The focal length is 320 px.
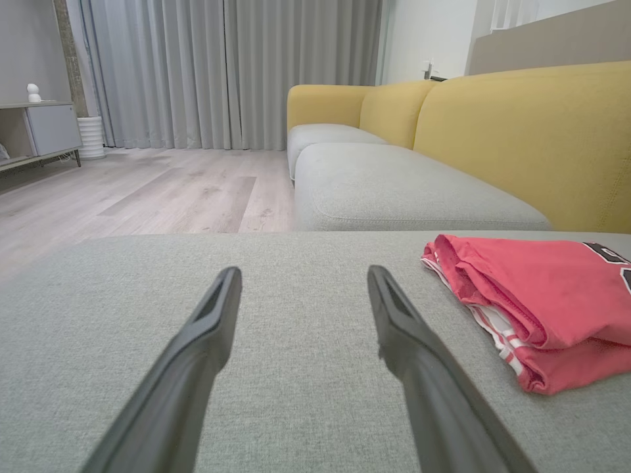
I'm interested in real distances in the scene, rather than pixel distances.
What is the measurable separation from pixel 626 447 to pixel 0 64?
330.7cm

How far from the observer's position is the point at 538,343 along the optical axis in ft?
0.714

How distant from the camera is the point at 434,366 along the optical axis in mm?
67

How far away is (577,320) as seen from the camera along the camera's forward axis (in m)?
0.227

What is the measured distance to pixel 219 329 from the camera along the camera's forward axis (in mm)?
77

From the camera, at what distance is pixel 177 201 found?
177.8 centimetres

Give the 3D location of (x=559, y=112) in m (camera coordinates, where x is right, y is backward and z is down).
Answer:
(0.594, -0.794, -0.302)

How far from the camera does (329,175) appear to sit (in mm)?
929

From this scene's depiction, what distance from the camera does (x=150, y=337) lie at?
24.5 centimetres

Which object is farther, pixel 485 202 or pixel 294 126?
pixel 294 126

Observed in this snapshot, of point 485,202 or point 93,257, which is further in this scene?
point 485,202

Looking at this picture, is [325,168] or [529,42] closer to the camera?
[325,168]

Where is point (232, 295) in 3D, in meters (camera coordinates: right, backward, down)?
(-0.024, -0.090, 0.017)

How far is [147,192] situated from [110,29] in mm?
2358

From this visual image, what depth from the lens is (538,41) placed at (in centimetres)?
126.5

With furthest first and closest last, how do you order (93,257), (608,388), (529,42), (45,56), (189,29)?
(189,29) → (45,56) → (529,42) → (93,257) → (608,388)

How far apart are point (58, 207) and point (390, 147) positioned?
1.731 meters

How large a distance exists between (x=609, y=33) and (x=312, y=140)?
4.079ft

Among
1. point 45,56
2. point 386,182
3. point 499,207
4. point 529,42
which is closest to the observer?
point 499,207

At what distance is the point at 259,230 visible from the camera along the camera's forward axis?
1.439m

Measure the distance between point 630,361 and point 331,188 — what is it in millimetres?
643

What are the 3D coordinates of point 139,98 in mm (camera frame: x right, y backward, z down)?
(-1873, -3343, -1473)

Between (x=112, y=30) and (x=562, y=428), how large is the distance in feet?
13.862
